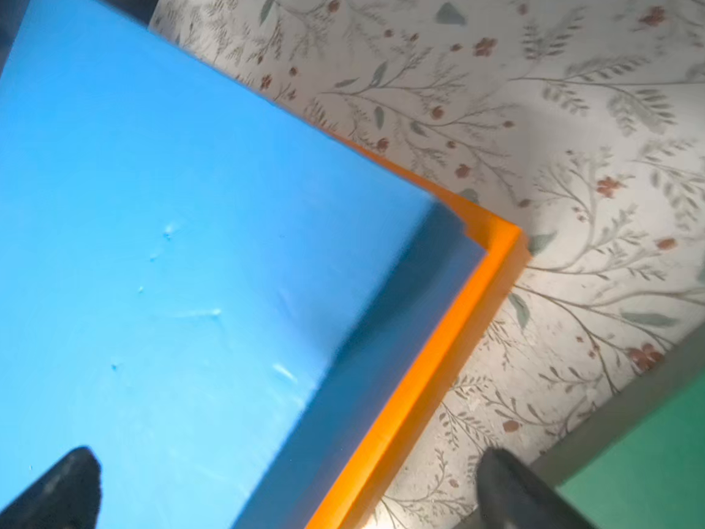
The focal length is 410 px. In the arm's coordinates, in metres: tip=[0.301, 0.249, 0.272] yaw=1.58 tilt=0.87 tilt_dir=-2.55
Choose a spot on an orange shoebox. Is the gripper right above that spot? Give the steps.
Orange shoebox: pixel (362, 482)
Spot straight below the gripper: (487, 382)
Error right in the image ~ -0.052 m
Error up in the image ~ -0.045 m
Image right, in the arm's axes = (cos(yaw), sin(yaw)) = (cos(1.58), sin(1.58)) = (-0.009, 1.000)
Image up, in the arm's axes = (-sin(yaw), cos(yaw)) = (-1.000, -0.009)
Move = error right * image right + error up * image up = -0.052 * (-0.009, 1.000) + (-0.045) * (-1.000, -0.009) = (0.045, -0.052) m
Target = tip + move = (0.301, 0.249) + (0.045, -0.052) = (0.346, 0.197) m
Distance to move = sqrt(0.045**2 + (-0.052)**2) = 0.069 m
Lined up (within 0.02 m)? 0.069 >= 0.02, so no
